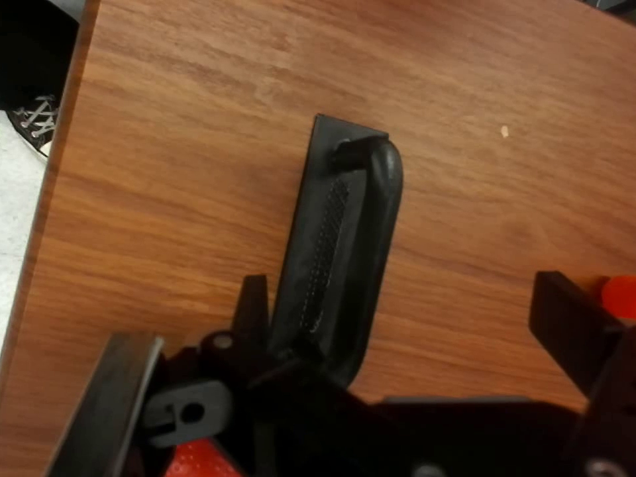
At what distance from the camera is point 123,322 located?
0.649 ft

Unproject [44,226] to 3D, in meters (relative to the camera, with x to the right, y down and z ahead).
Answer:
(-0.105, -0.004, 0.186)

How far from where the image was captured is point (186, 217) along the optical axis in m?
0.200

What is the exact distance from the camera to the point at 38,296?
188 mm

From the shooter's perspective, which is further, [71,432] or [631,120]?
[631,120]

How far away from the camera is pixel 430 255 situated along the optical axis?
232 millimetres

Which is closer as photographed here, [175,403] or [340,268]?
[175,403]

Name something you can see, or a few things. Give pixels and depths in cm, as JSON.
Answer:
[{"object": "brown wooden table", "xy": [487, 218], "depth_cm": 23.8}]

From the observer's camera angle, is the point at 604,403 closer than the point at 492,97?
Yes

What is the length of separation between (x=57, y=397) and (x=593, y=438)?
0.629 feet

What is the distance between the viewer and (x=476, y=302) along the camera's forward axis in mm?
241

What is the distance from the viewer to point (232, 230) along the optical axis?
0.206 metres

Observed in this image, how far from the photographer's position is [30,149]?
836 mm

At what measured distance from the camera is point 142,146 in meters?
0.193

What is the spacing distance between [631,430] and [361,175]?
150 millimetres

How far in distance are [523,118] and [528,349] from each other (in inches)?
4.60

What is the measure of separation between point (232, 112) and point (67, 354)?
0.387 feet

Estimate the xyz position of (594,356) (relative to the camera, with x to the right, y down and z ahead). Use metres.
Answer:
(0.073, 0.031, 0.129)
